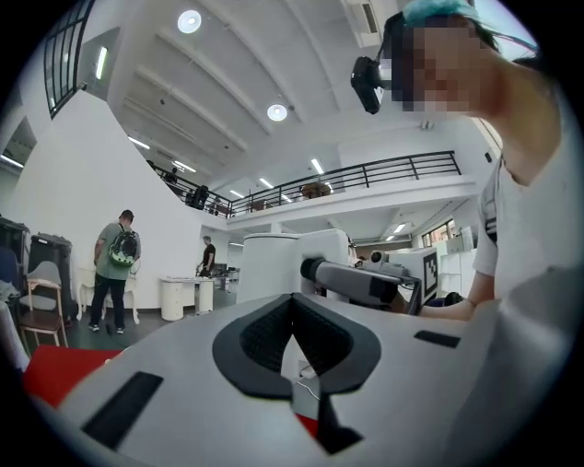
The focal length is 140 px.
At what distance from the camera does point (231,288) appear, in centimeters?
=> 525.7 centimeters.
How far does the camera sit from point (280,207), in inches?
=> 148.2 inches.
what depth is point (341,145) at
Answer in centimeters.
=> 355.1 centimeters.
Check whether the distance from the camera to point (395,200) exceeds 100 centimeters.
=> Yes.
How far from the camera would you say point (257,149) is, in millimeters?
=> 4508 millimeters.
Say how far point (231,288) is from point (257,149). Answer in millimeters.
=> 5526 millimeters.
